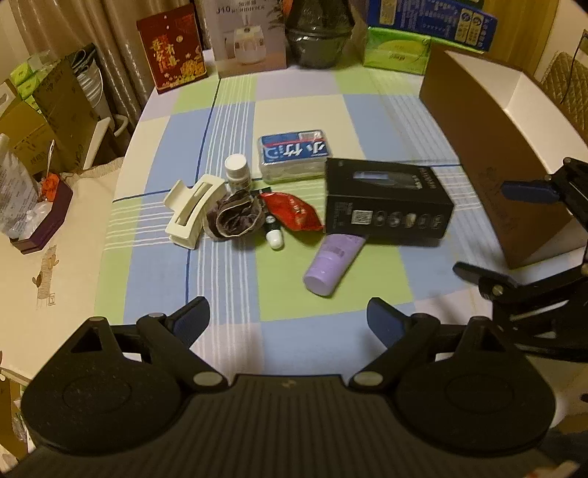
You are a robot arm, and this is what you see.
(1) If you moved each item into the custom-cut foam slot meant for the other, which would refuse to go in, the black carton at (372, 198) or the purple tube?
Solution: The black carton.
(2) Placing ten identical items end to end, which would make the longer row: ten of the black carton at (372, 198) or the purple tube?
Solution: The black carton.
